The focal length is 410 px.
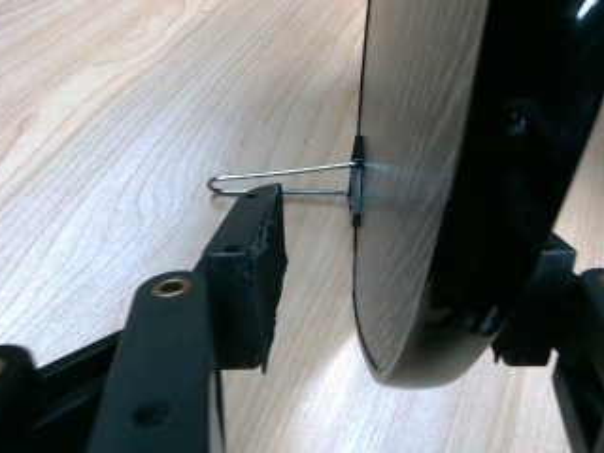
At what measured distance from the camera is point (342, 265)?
0.199 meters

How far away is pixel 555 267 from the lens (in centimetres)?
7.1

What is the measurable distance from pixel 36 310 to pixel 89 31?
6.38 inches

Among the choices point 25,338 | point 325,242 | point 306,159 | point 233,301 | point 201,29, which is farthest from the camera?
point 201,29

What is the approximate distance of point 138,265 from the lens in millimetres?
185

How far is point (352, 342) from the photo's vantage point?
0.598 ft

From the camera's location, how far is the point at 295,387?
0.560 feet

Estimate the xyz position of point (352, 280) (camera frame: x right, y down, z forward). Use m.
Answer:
(0.025, 0.026, 0.196)

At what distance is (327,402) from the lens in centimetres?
16.9

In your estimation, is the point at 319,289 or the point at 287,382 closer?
the point at 287,382

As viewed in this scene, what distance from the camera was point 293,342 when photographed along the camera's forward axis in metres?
0.179

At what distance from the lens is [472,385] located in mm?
180

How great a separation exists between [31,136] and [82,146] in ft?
0.075

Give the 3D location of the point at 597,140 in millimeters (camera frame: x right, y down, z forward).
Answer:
(211, -62, 272)

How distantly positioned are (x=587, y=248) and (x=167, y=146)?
24.4 cm

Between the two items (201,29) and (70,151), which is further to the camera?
(201,29)
